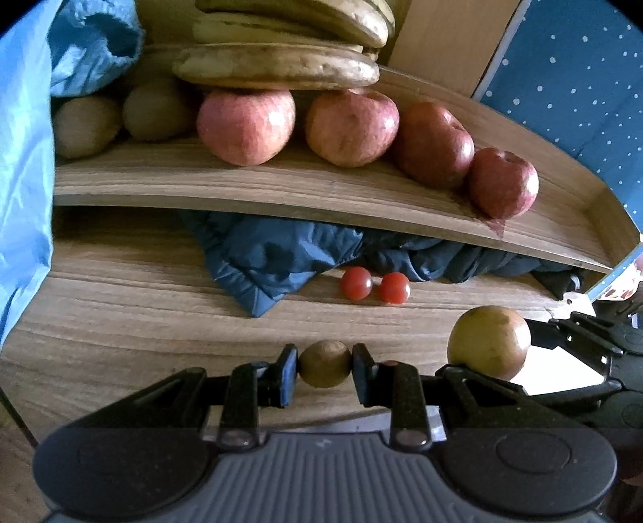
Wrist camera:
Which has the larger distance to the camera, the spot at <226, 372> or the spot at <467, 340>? The spot at <226, 372>
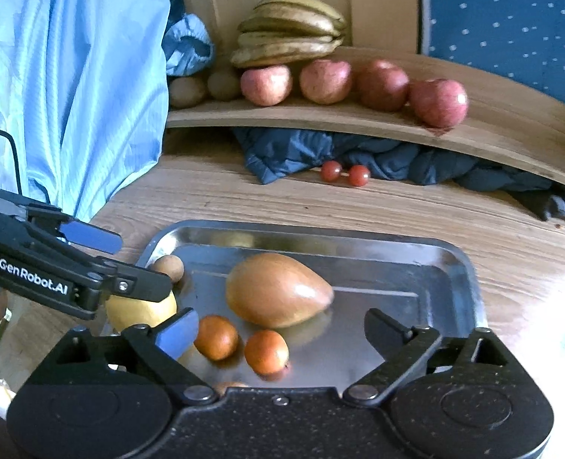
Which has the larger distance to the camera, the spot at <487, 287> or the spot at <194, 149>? The spot at <194, 149>
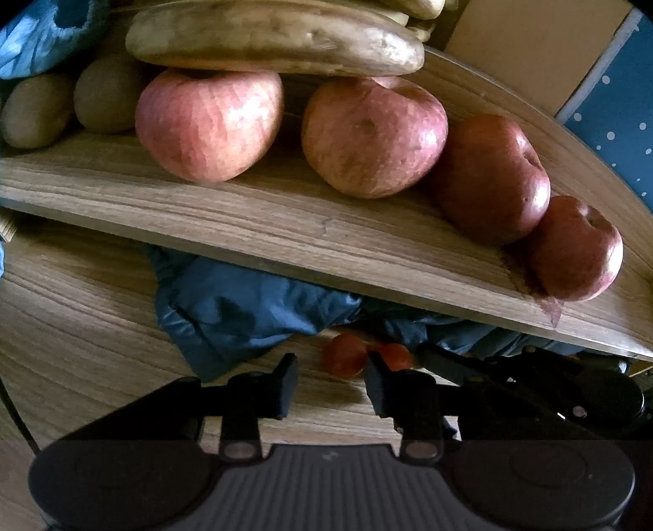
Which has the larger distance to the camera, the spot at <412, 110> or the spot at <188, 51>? The spot at <412, 110>
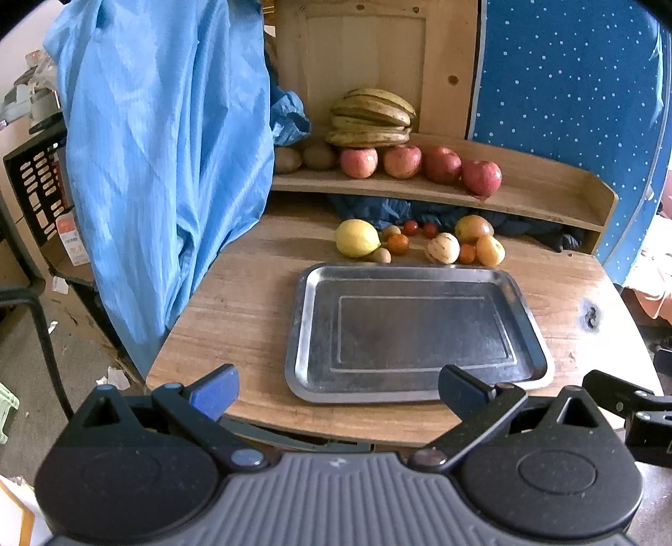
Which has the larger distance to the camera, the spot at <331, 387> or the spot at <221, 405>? The spot at <331, 387>
